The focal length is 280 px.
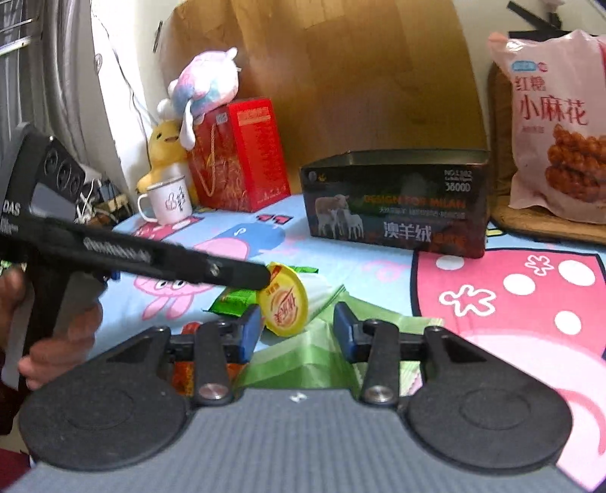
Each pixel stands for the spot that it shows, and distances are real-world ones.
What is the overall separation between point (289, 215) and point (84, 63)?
3.193ft

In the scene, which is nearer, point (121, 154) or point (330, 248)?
point (330, 248)

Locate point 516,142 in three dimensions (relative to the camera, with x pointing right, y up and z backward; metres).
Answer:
(0.283, 0.128, -0.263)

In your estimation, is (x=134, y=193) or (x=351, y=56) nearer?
(x=351, y=56)

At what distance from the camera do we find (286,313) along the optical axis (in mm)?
177

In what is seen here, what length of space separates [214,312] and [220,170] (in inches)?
13.99

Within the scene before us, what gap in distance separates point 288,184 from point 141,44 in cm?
72.8

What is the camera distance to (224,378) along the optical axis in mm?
63

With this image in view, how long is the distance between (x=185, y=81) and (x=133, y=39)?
56.8cm

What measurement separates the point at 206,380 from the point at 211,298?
0.210 meters

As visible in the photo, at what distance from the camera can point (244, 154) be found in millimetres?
462

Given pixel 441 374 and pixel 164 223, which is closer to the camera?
pixel 441 374

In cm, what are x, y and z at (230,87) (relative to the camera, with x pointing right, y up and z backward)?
(-12.8, 30.5, -48.8)

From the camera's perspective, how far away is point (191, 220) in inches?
21.14

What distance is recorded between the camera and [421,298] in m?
0.195

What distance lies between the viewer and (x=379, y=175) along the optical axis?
255mm

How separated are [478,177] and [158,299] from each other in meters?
0.333

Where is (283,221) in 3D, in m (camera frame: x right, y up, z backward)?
(-0.017, 0.031, -0.412)

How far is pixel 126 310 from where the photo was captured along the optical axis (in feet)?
0.883

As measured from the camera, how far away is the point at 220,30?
1.607ft

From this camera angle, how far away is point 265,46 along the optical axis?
18.13 inches

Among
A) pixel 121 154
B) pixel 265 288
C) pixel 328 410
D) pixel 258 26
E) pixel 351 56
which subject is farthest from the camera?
pixel 121 154

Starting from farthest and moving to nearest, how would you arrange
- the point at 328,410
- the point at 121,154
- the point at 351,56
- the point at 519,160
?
the point at 121,154
the point at 351,56
the point at 519,160
the point at 328,410
